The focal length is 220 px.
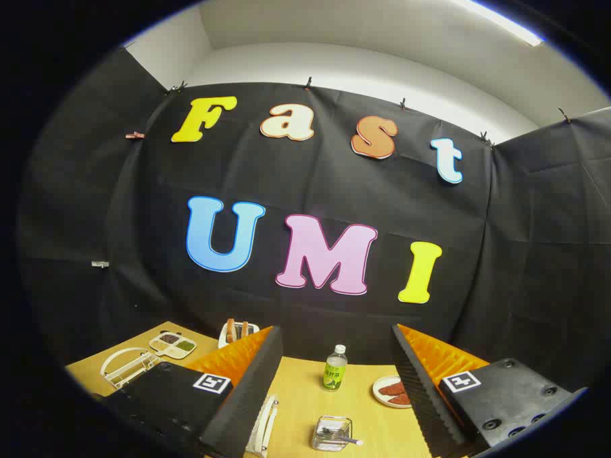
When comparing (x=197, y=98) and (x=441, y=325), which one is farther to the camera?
(x=197, y=98)

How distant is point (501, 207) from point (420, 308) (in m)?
0.734

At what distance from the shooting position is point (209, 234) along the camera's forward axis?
844mm

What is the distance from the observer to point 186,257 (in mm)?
840

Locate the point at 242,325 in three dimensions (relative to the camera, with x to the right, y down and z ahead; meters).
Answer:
(-0.212, 0.346, 0.629)

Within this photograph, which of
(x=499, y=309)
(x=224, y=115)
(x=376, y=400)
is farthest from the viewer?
(x=224, y=115)

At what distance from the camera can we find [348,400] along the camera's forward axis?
0.453 m

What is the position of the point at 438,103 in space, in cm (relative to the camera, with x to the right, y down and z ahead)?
(76.2, -91.7, 96.2)

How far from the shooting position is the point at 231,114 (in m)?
0.909

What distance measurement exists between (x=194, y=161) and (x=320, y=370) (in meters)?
1.109

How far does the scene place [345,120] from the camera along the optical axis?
895mm

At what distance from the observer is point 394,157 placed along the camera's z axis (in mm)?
873

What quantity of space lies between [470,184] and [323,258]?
33.01 inches

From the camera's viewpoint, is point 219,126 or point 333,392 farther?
point 219,126

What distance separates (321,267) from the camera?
822 mm

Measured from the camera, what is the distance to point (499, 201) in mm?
812

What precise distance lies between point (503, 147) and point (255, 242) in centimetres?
149.0

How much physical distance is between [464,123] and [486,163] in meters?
0.333

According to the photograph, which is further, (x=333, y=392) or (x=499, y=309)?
(x=499, y=309)

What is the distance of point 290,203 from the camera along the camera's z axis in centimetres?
85.1

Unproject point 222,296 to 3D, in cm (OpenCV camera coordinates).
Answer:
(-35.0, 30.8, 82.2)

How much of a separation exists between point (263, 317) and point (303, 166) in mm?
712

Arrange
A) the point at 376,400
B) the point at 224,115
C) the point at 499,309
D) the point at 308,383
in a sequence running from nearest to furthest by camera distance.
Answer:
the point at 376,400 → the point at 308,383 → the point at 499,309 → the point at 224,115
